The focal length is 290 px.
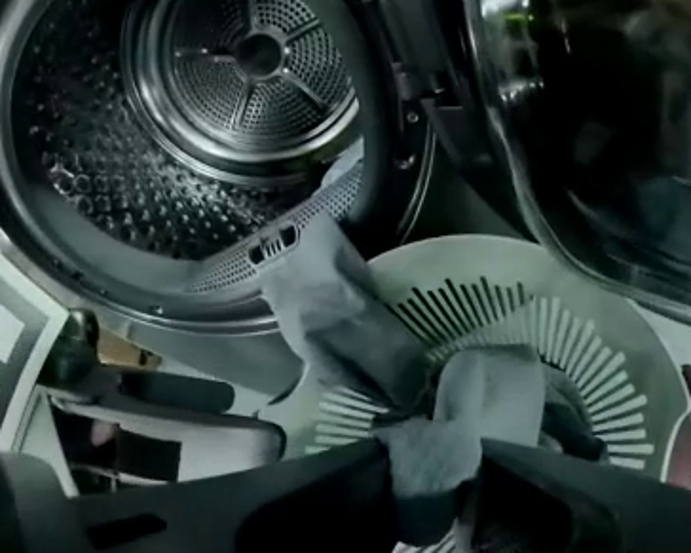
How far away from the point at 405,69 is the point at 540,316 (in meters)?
0.27

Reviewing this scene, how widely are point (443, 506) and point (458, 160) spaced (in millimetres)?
201

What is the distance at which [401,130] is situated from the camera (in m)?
0.23

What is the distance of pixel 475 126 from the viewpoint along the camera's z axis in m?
0.15

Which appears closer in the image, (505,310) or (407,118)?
(407,118)

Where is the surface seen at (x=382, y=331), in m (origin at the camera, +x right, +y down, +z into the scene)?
(0.041, 0.063, 0.324)

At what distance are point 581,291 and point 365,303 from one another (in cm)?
21.3

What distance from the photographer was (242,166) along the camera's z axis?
27.34 inches

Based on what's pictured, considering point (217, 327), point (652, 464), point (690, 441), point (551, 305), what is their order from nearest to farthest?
1. point (690, 441)
2. point (652, 464)
3. point (551, 305)
4. point (217, 327)

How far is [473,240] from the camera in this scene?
0.769 feet

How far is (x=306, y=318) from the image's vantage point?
0.31 m

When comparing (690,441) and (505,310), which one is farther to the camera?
(505,310)

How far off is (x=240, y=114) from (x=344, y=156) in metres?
0.35

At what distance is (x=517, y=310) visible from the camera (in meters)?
0.29

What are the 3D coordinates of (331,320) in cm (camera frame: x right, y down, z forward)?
(-1.6, 4.7, 31.3)

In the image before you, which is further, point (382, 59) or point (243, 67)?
point (243, 67)

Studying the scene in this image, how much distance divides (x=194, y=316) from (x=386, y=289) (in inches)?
10.78

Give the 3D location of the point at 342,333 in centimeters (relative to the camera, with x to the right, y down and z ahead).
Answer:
(-0.4, 6.2, 31.7)

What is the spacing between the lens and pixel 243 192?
2.360ft

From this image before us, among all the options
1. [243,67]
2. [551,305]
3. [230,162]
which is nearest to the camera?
[551,305]

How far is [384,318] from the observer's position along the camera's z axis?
1.054 feet

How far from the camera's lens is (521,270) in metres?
0.23

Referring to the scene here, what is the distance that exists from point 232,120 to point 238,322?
19.51 inches
